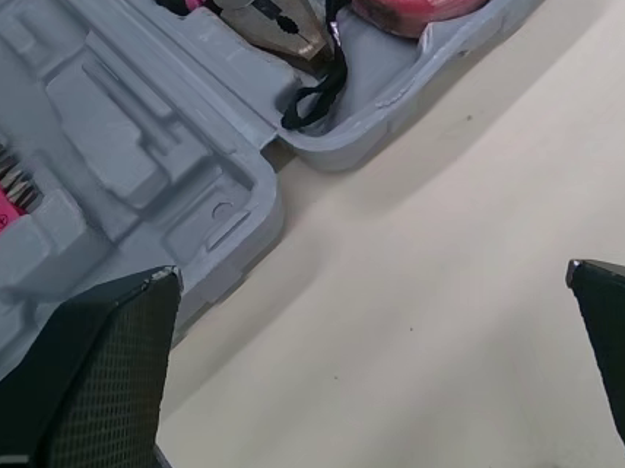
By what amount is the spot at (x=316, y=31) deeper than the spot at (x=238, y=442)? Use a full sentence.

The depth of the spot at (x=316, y=31) minus the depth of the spot at (x=238, y=442) comes out to 3.3 cm.

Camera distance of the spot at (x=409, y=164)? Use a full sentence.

The distance from the camera to the spot at (x=409, y=164) is 17.8 cm.

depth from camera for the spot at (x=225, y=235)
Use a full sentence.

The depth of the spot at (x=225, y=235) is 15.7 cm.

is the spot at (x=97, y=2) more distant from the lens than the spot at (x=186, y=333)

yep

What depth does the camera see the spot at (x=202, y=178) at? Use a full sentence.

Seen from the camera, the spot at (x=202, y=178) lies at a depth of 18.1 cm.

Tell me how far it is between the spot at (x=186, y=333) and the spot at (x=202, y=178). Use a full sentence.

The 3D distance between the spot at (x=186, y=333) and the spot at (x=202, y=178) comes to 4.8 cm.

